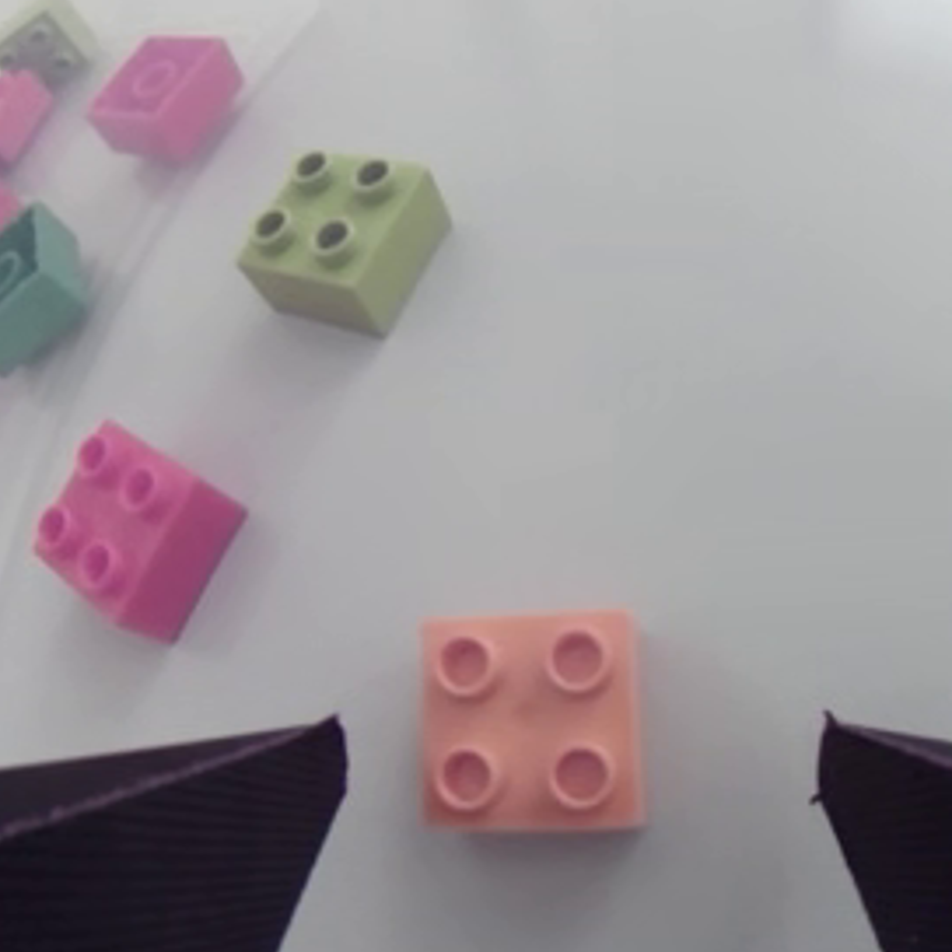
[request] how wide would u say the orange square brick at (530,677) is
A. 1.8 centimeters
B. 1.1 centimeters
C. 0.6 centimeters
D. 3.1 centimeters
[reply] D
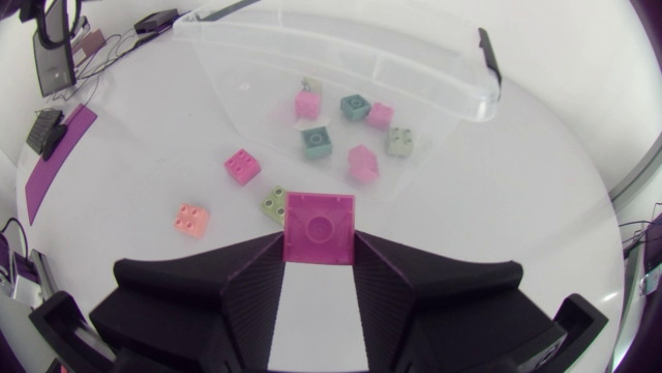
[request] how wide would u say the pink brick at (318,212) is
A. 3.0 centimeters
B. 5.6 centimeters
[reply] A
